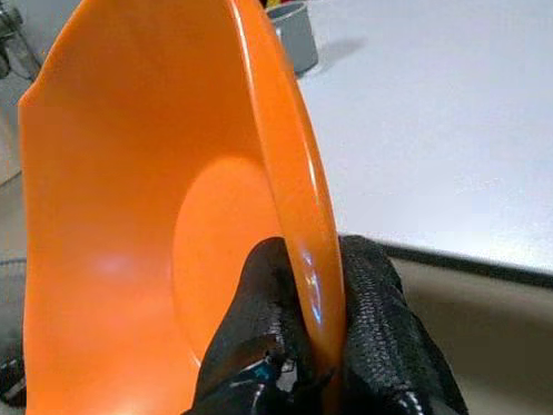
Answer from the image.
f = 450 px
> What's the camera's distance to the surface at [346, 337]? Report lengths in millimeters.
The surface at [346, 337] sits about 65 millimeters away.
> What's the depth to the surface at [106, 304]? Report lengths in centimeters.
About 19.6 centimeters from the camera.
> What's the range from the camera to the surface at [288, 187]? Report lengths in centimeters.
The depth is 6.7 centimeters.
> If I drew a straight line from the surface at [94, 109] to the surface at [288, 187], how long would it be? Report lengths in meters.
Somewhere around 0.140 meters.
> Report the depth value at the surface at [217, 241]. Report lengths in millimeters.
I'd say 162 millimeters.
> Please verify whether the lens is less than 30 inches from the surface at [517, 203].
Yep.
